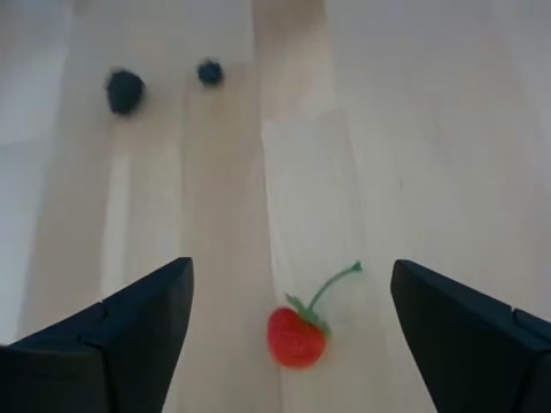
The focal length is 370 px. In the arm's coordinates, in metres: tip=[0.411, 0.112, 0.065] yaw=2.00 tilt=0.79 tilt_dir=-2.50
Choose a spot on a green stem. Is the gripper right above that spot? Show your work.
Green stem: at (317, 296)
Where the gripper would land: (317, 313)
Error right in the picture ≈ 0.000 m
Error up in the picture ≈ 0.008 m
Picture right, in the arm's axes = (cos(yaw), sin(yaw)) = (cos(2.00), sin(2.00)) = (-0.416, 0.909)
Picture up, in the arm's axes = (-sin(yaw), cos(yaw)) = (-0.909, -0.416)
Move = error right × picture right + error up × picture up = 0.000 × (-0.416, 0.909) + 0.008 × (-0.909, -0.416) = (-0.007, -0.003) m
New position = tip + move = (0.411, 0.112) + (-0.007, -0.003) = (0.404, 0.109) m
Distance to move = √((-0.007)² + (-0.003)²) = 0.008 m
Lined up (within 0.02 m)? 0.008 < 0.02, so yes
